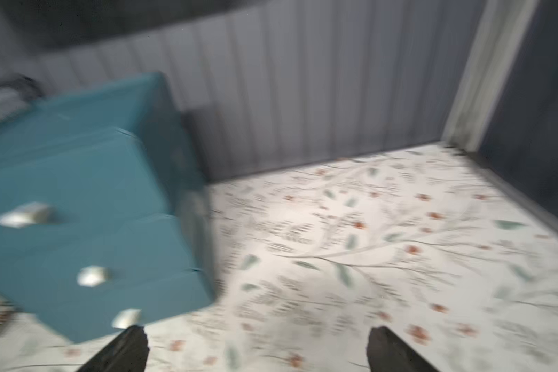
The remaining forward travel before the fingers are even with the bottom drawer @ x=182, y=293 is 5.5 inches.
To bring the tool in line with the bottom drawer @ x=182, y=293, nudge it left.
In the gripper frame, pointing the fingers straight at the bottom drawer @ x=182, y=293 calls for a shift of 3.7 inches to the left and 4.8 inches down.
